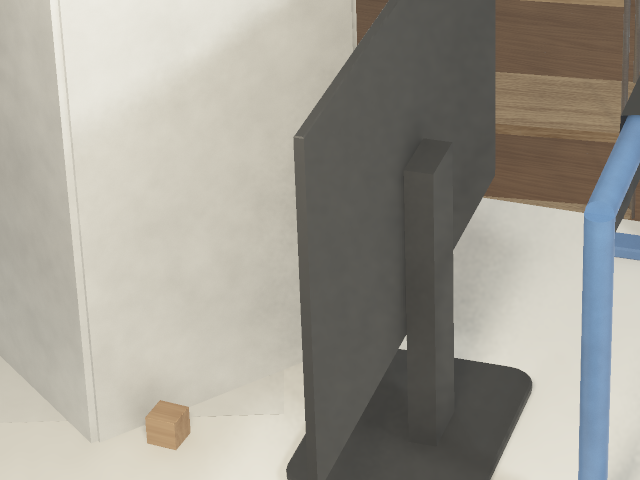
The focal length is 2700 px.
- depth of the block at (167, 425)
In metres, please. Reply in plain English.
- The photo places the block at (167, 425) at a depth of 2.33 metres.
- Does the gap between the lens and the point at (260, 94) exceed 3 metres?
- no
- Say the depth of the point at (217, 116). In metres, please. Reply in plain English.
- Measured from the camera, the point at (217, 116) is 2.27 metres away.
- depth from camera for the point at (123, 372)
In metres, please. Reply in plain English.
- From the lens, the point at (123, 372) is about 2.33 metres away.
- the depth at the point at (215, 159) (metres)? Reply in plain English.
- In camera coordinates, the point at (215, 159) has a depth of 2.29 metres.
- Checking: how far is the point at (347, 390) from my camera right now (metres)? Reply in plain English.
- The point at (347, 390) appears at a camera distance of 2.12 metres.
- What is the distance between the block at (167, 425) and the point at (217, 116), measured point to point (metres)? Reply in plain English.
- The estimated distance from the point at (217, 116) to the block at (167, 425) is 0.27 metres.
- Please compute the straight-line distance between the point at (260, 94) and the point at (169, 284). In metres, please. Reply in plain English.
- The vector from the point at (260, 94) to the point at (169, 284) has a length of 0.18 metres.
